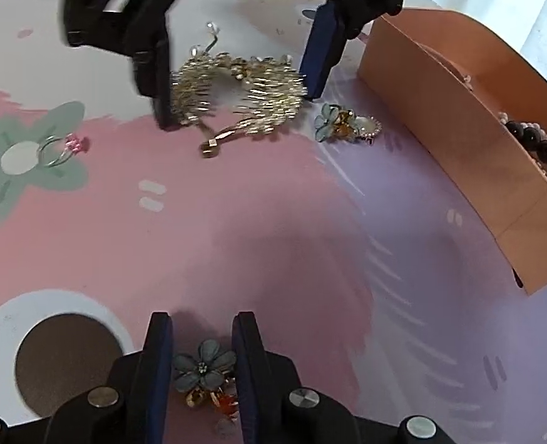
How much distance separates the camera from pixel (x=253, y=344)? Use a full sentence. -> The distance between the lens and pixel (x=253, y=344) is 9.6 centimetres.
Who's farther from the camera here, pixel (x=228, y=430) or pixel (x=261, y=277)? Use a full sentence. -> Checking pixel (x=228, y=430) against pixel (x=261, y=277), the farther from the camera turns out to be pixel (x=261, y=277).
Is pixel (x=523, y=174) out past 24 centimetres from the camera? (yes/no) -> no
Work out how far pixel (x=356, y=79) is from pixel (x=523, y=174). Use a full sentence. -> The distance from pixel (x=356, y=79) to pixel (x=523, y=174) is 12.1 centimetres.
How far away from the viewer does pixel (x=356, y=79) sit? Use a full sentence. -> Measured from the camera, pixel (x=356, y=79) is 23.1 centimetres away.
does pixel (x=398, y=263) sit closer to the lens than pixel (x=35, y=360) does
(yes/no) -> no
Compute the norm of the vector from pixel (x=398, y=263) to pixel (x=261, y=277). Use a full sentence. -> The vector from pixel (x=398, y=263) to pixel (x=261, y=277) has a length of 6.2 centimetres.
